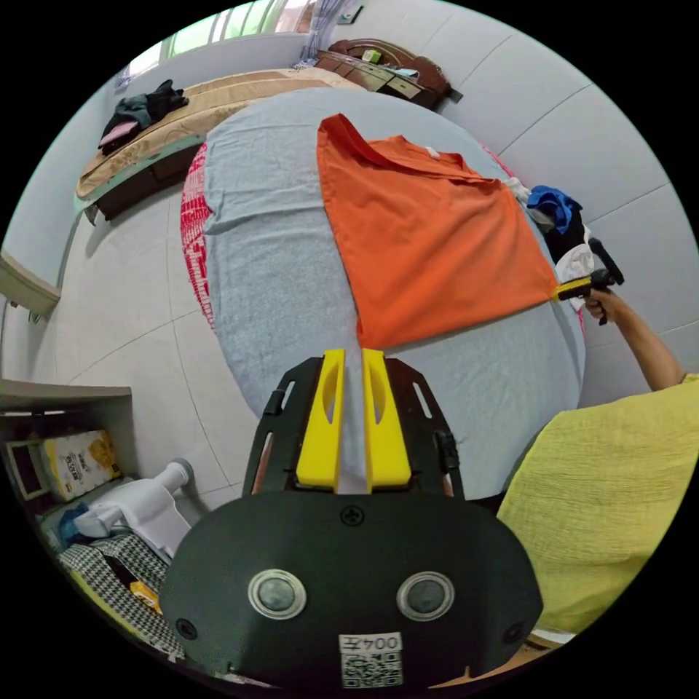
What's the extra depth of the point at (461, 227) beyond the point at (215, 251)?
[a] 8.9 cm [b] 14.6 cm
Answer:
[b] 14.6 cm
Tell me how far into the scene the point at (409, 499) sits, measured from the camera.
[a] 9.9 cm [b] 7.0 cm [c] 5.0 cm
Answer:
[c] 5.0 cm
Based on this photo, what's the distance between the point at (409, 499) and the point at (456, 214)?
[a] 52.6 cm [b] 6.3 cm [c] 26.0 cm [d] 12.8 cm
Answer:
[a] 52.6 cm
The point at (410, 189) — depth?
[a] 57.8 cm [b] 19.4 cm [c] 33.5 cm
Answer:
[c] 33.5 cm
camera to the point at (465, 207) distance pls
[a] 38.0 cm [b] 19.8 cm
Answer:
[a] 38.0 cm
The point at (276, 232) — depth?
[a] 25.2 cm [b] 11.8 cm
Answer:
[a] 25.2 cm
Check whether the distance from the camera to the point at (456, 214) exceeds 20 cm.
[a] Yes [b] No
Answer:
[a] Yes
